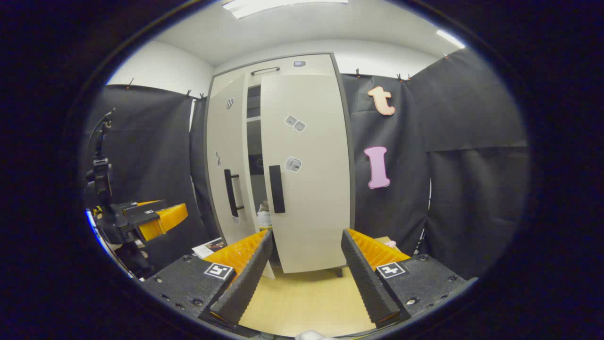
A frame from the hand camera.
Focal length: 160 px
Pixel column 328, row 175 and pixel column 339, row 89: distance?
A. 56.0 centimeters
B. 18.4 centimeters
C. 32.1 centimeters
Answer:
C. 32.1 centimeters
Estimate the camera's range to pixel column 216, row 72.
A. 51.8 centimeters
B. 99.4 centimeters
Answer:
B. 99.4 centimeters
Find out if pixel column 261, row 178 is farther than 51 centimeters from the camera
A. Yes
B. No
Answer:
A. Yes
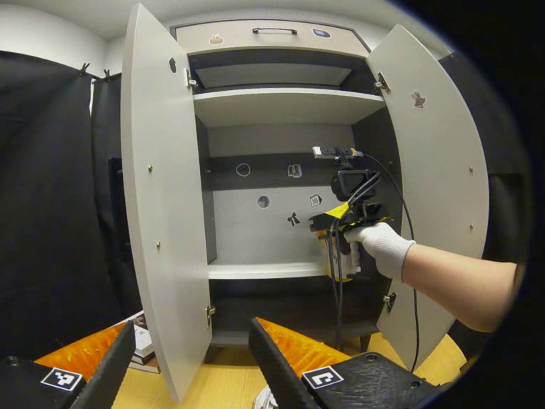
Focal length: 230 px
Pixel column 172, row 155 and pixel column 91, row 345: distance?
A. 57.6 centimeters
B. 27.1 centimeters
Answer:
B. 27.1 centimeters
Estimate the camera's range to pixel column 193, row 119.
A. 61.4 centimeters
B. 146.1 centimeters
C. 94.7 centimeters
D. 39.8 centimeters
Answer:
D. 39.8 centimeters
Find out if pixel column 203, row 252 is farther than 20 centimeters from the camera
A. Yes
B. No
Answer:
A. Yes
